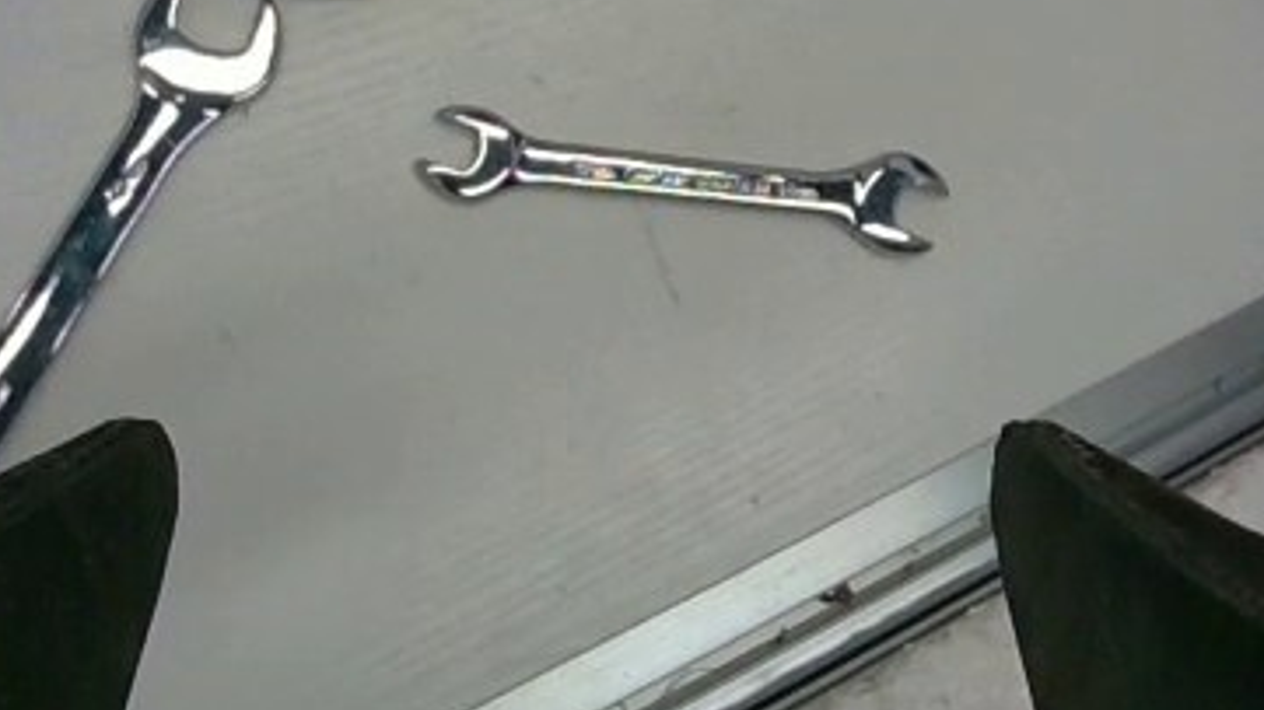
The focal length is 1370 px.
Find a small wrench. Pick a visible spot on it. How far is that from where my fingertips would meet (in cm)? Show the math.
Where the fingertips would meet: pixel (578, 449), depth ≈ 14.9 cm
Small wrench: pixel (681, 180), depth ≈ 37.2 cm
Forward = object depth − fingertip depth = 37.2 − 14.9 = 22.3 cm
Right of the fingertips ≈ 1.9 cm
Down from the fingertips ≈ -4.9 cm
Distance = √(forward² + right² + down²) = √(22.3² + 1.9² + (-4.9)²) = 22.9 cm
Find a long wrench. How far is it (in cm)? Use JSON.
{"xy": [82, 281], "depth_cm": 32.4}
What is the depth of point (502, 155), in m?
0.357
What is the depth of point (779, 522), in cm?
37.3
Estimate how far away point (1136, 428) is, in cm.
40.8
